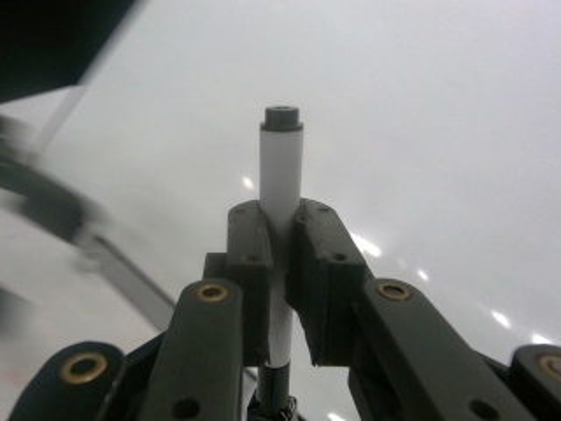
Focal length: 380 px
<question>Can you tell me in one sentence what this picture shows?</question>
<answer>A dark robotic gripper holds a white marker with dark ends between its jaws, in front of a shiny white surface with a blurry dark object off to the left.</answer>
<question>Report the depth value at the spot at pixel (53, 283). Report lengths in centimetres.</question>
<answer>26.7cm.</answer>
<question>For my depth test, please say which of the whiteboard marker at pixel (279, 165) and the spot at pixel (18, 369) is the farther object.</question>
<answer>The spot at pixel (18, 369).</answer>
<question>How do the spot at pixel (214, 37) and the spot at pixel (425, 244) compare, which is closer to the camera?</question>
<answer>The spot at pixel (425, 244).</answer>
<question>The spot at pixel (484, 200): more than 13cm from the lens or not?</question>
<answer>Yes.</answer>
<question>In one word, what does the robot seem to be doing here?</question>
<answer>Gripping</answer>
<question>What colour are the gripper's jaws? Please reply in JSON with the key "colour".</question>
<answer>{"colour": "black"}</answer>
